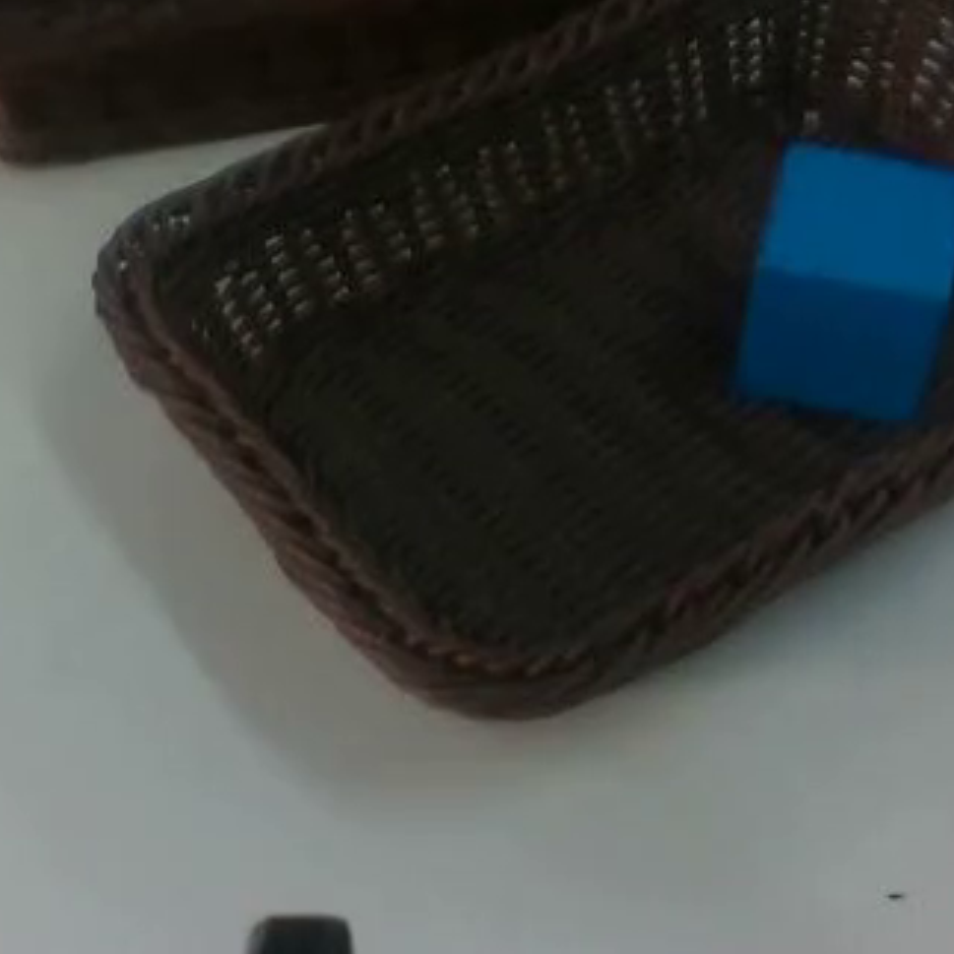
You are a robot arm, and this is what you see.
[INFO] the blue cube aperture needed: 4.8 centimetres.
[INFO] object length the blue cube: 6.9 centimetres.
